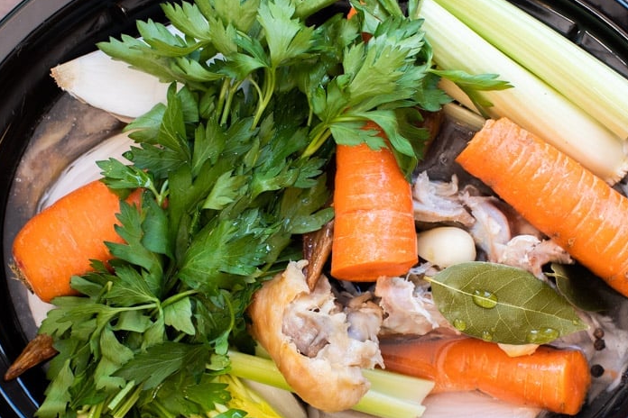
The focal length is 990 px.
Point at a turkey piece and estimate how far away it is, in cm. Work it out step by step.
Pixel: (315, 338)
Edge pixels: (269, 281), (362, 395)
Size in pixels = √((362 - 269)² + (395 - 281)²) = 147 px
True size ≈ 5.7 cm
Distance = focal length · true size / size in pixels = 990 · 5.7 / 147 = 38.4 cm
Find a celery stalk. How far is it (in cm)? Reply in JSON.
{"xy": [544, 53], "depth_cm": 40.0}
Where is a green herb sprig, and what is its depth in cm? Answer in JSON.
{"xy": [227, 213], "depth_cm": 37.0}
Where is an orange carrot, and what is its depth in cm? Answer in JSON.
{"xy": [578, 212], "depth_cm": 40.3}
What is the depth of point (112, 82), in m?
0.407
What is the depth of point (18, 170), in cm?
42.0
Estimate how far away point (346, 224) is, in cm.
39.3
